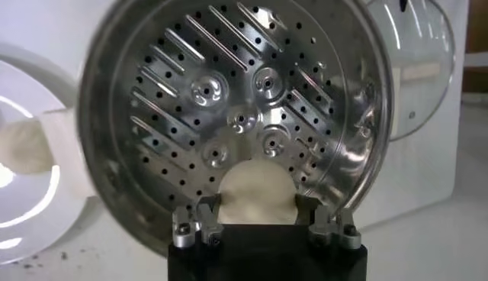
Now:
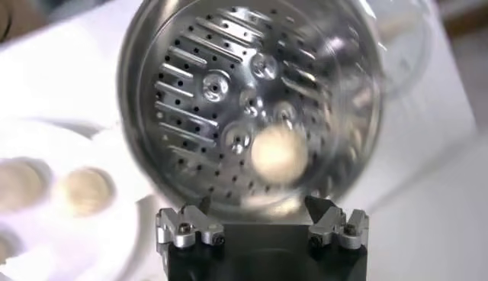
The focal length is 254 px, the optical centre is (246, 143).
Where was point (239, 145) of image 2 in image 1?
[215, 160]
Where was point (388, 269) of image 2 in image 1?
out of view
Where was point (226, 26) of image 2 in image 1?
[241, 25]
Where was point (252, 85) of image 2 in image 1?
[248, 100]
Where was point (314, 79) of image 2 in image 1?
[318, 112]
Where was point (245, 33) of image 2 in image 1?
[258, 40]
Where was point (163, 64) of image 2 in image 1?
[154, 46]
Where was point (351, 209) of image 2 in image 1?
hidden
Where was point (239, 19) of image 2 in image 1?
[257, 22]
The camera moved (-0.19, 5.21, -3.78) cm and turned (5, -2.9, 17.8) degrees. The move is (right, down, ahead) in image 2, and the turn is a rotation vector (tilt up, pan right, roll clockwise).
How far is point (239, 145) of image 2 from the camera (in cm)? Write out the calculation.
In image 1: (215, 160)
Lens distortion: small
Without the rotation = (215, 160) rotated by (-5, 2.9, -17.8) degrees = (238, 189)
Shift in y = 189 - 145 = 44 px
Pixels from centre = 189 - 143 = 46 px
Depth = (focal length * move down - pixels from centre * move ahead) / shift = (254 * 5.21 - 46 * (-3.78)) / 44 = (1323.34 - (-173.88)) / 44 = 1497.22 / 44 = 34.0 cm
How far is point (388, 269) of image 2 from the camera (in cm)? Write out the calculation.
In image 1: out of view, so can't triangulate
Depth ~ 57.4 cm
